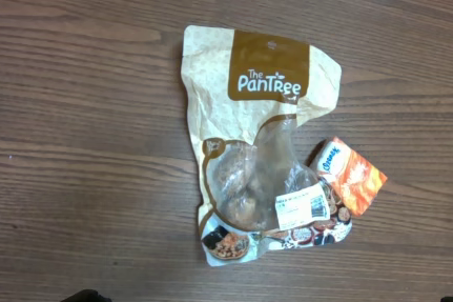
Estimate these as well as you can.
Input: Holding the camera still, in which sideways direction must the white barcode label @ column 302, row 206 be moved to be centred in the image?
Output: left
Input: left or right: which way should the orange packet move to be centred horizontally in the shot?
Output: left
